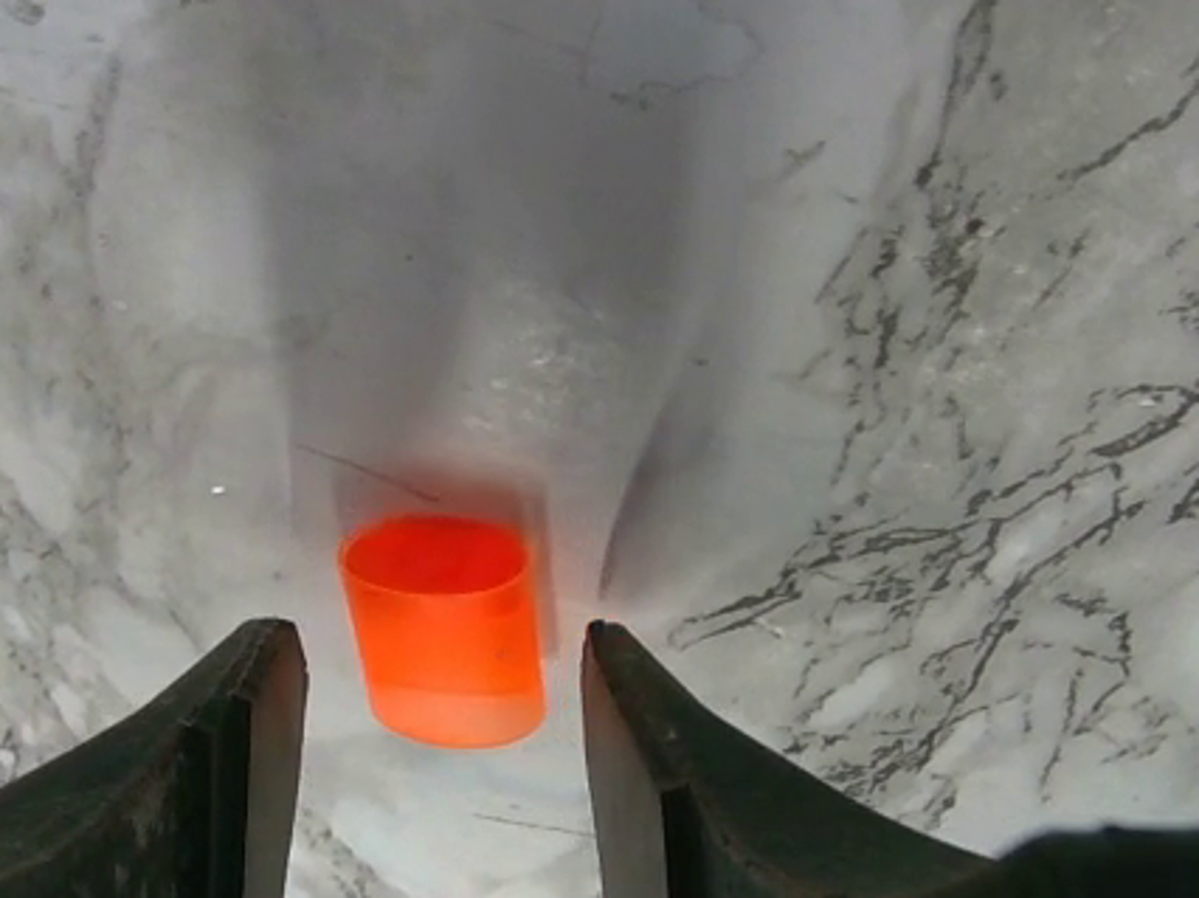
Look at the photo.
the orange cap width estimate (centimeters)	2.4
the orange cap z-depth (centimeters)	14.7
